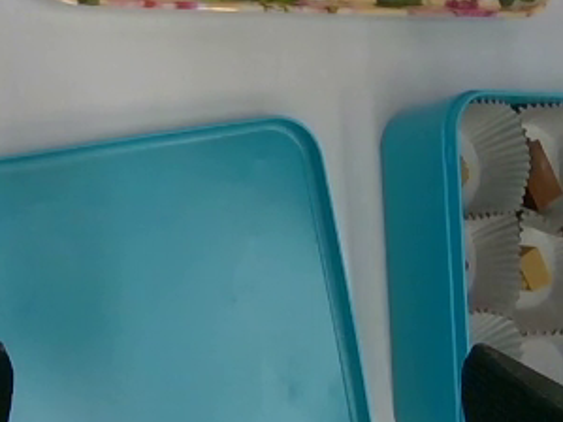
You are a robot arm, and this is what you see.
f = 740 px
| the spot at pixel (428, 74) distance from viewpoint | 41.5cm |
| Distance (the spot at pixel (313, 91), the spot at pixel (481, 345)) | 25.5cm |
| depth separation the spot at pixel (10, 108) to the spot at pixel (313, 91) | 6.6cm |
